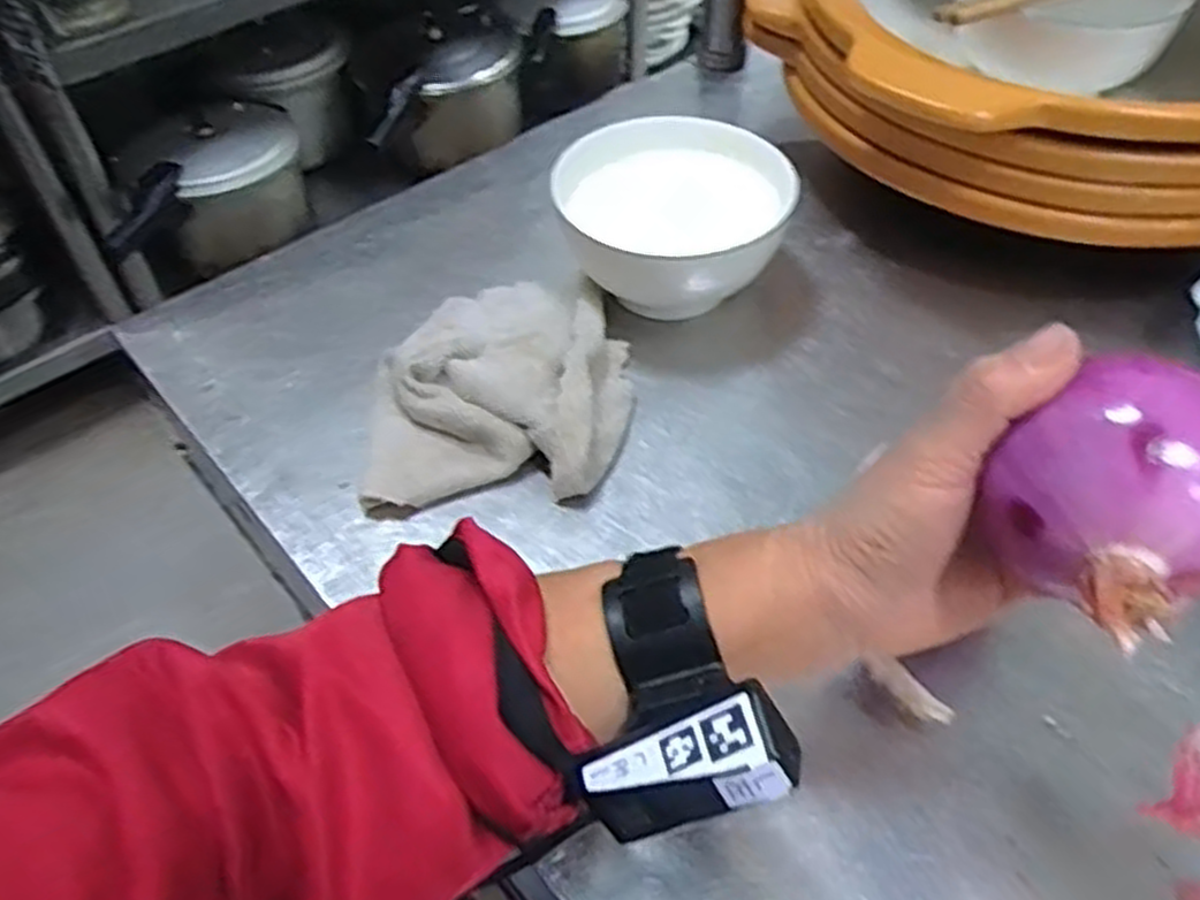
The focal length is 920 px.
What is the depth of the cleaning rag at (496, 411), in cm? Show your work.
Edges: (373, 404), (633, 403)
True size ≈ 14.0 cm
Size in pixels = √((633 − 373)² + (404 − 403)²) = 260 px
Distance = focal length × true size ÷ size in pixels = 920 × 14.0 ÷ 260 = 49.5 cm
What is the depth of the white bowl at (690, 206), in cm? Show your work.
Edges: (550, 195), (800, 195)
True size ≈ 14.9 cm
Size in pixels = 800 − 550 = 250 px
Distance = focal length × true size ÷ size in pixels = 920 × 14.9 ÷ 250 = 54.8 cm
